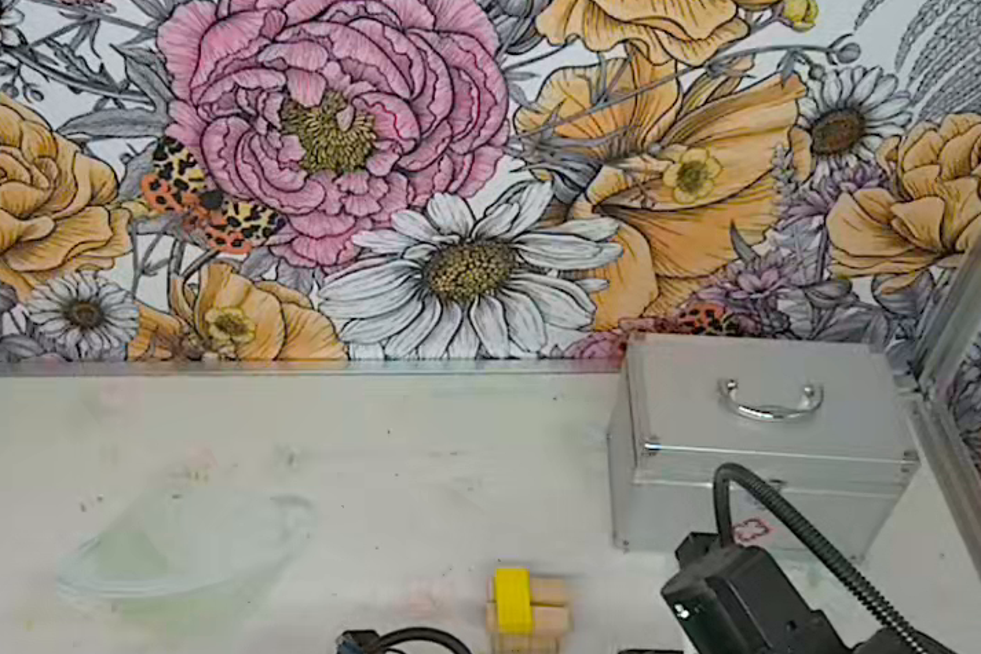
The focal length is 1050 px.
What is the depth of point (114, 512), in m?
1.119
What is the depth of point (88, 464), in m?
1.152
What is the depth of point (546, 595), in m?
0.975
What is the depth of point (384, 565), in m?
1.073
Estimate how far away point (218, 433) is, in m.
1.175
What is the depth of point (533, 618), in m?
0.945
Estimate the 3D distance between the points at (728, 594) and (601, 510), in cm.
52.6
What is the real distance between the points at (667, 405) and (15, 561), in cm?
66.4
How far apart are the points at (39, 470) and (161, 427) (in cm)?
14.1
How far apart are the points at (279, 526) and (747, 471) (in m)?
0.615
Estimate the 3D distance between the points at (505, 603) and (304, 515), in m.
0.267
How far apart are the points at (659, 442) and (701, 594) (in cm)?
37.3
